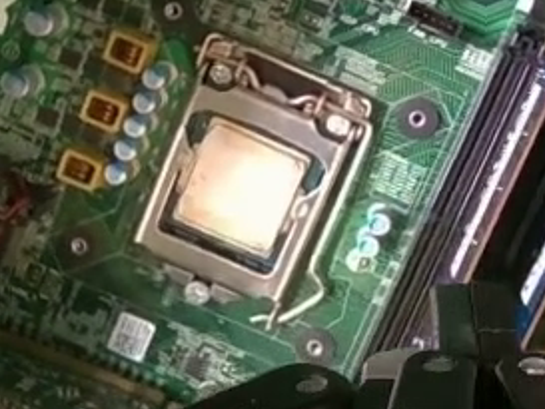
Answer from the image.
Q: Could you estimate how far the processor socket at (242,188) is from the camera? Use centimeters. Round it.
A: 23 cm
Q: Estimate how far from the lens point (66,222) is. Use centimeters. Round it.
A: 25 cm
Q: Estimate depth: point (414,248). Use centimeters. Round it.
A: 22 cm
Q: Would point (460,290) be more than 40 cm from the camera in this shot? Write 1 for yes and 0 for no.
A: 0
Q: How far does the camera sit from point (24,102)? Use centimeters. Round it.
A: 24 cm
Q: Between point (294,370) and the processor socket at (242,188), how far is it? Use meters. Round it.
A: 0.11 m
